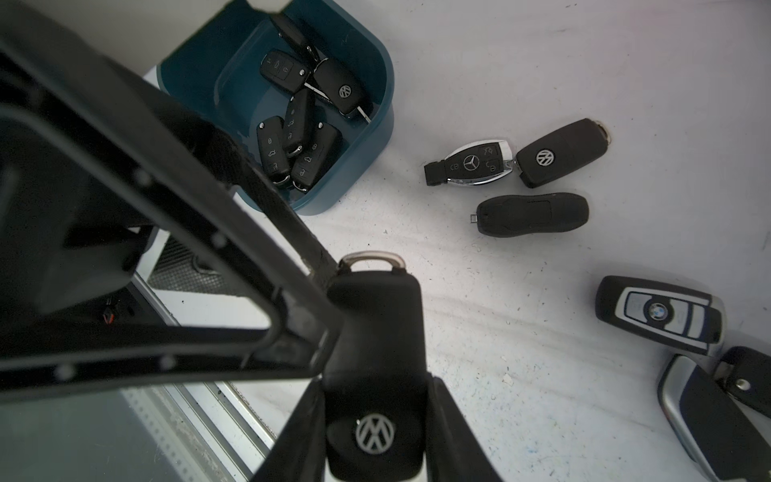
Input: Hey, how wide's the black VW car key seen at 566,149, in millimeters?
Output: 34 mm
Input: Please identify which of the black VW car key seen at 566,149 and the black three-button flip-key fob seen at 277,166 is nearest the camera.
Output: The black VW car key
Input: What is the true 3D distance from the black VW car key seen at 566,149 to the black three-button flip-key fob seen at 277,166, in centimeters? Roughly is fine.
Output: 26 cm
